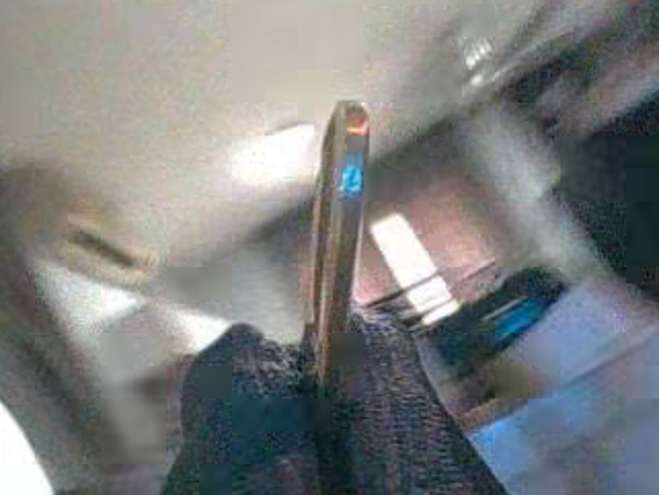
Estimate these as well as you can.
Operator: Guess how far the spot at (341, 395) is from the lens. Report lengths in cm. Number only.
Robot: 7.8
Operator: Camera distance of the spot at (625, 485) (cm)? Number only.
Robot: 50.9
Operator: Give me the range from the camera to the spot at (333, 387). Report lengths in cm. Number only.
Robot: 8.0
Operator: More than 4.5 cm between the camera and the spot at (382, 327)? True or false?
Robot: True
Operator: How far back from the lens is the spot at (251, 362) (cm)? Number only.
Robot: 8.2
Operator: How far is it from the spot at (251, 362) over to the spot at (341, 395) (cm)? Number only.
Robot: 1.0
